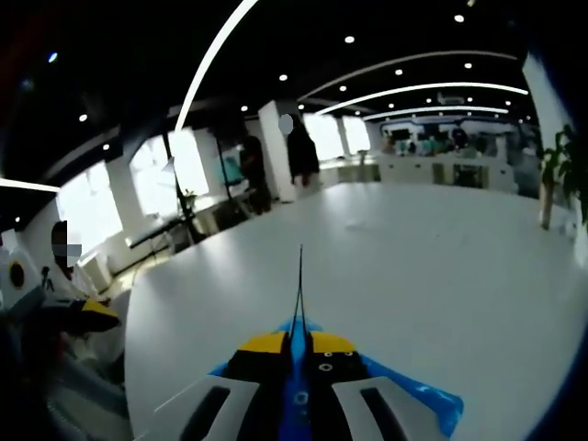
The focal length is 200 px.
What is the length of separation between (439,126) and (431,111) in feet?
1.99

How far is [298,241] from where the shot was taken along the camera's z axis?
1.593ft

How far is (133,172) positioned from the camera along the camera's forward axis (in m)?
2.75

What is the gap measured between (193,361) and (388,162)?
270.8cm

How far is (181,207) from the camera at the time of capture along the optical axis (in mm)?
762

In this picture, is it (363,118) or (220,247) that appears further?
(363,118)

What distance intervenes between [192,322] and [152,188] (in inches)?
159.15

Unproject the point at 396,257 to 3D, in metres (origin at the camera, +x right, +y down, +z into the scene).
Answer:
(0.178, 0.039, 0.313)

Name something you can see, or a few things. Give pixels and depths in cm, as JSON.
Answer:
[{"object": "tweezers", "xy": [299, 286], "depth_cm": 30.8}]

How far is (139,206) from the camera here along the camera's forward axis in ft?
9.69

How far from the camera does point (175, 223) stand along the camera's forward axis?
0.68 meters

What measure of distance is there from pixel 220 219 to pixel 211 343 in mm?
2606

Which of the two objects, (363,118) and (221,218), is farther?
(363,118)

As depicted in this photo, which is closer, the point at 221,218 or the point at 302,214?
the point at 302,214

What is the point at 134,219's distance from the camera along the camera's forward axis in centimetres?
292.8

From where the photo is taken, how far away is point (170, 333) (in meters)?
0.24

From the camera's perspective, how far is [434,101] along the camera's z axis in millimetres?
3172

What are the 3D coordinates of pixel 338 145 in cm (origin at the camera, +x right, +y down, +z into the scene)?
(119.9, -255.6, 502.1)
